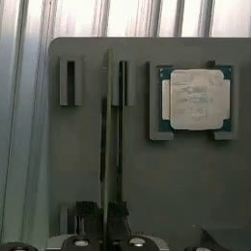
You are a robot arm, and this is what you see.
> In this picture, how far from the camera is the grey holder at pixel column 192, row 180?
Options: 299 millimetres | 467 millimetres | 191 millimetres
299 millimetres
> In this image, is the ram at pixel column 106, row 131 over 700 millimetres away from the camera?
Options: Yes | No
No
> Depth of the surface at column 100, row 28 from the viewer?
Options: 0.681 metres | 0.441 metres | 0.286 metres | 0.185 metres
0.286 metres
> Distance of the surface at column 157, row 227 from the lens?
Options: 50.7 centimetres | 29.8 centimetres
29.8 centimetres
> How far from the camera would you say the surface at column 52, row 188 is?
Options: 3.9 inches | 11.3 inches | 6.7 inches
11.3 inches
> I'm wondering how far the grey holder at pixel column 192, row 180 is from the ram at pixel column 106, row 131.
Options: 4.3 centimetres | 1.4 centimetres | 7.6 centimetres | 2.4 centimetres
7.6 centimetres
